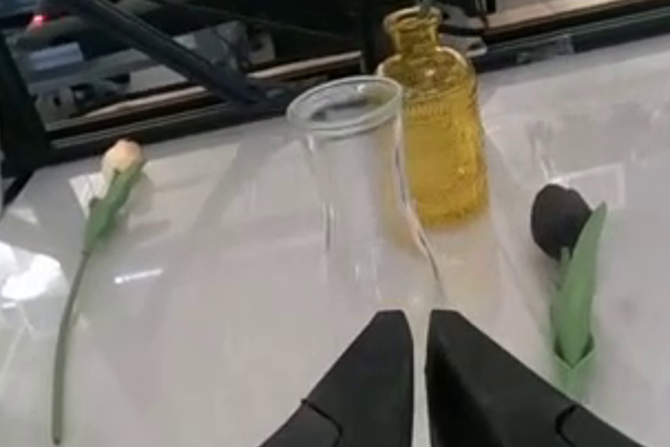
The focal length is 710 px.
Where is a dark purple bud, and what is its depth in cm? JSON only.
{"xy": [558, 220], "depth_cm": 38.7}
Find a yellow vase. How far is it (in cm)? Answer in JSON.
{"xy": [436, 118], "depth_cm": 42.8}
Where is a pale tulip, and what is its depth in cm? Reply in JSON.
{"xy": [120, 164], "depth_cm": 58.5}
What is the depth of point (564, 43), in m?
0.667
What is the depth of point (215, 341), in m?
0.407
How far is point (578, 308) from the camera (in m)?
0.339
